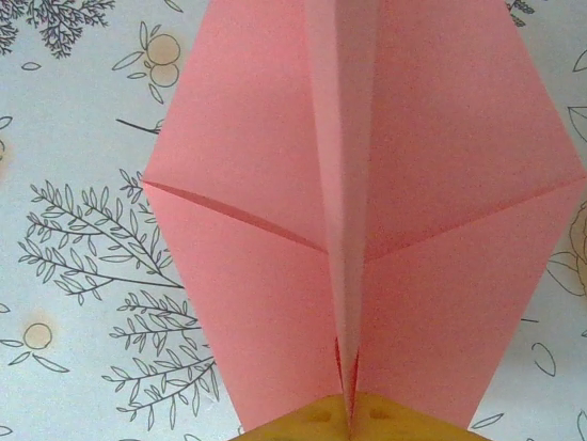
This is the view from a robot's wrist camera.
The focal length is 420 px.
- Relative to the claw's center line in the wrist camera, how far up or down is the paper near (335, 136)? Roughly is fine. Answer in a sentence.
- In the eye-in-hand camera, the up/down gap between the gripper's aim and the paper near (335, 136) is 2 inches up.
